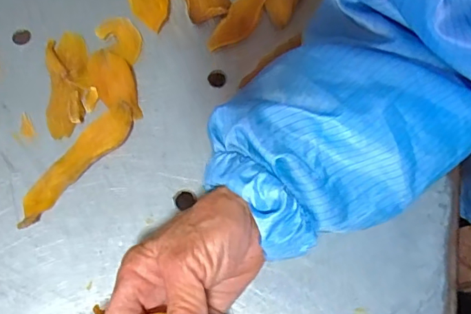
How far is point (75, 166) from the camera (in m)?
0.356
